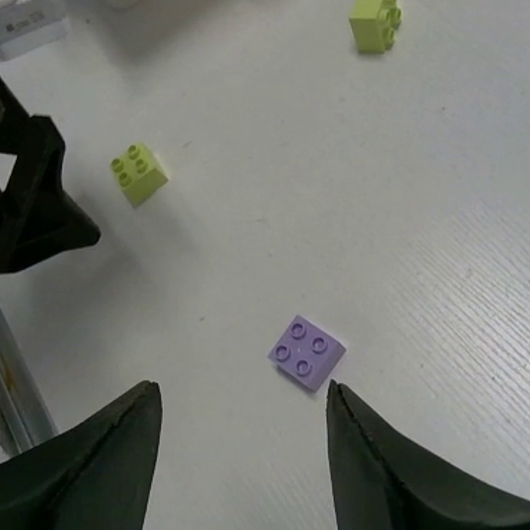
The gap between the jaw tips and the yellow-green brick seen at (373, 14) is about 31.1 cm.
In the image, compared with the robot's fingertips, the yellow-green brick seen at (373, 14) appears higher.
